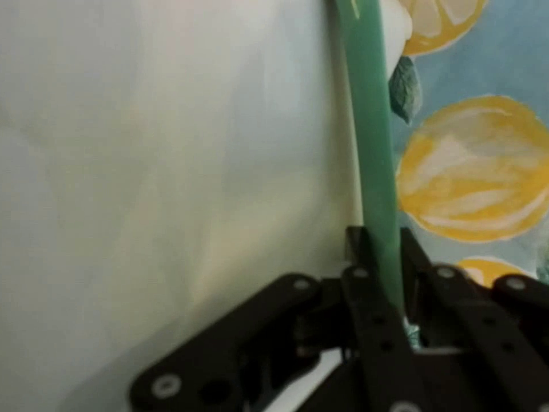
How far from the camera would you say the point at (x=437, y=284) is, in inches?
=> 4.6 inches, roughly.
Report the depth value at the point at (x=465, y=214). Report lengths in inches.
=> The depth is 8.0 inches.
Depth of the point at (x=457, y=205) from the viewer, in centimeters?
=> Roughly 20.5 centimeters.
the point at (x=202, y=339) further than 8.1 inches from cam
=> No.
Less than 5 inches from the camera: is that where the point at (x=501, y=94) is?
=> No.
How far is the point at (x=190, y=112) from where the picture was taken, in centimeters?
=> Roughly 13.4 centimeters from the viewpoint.
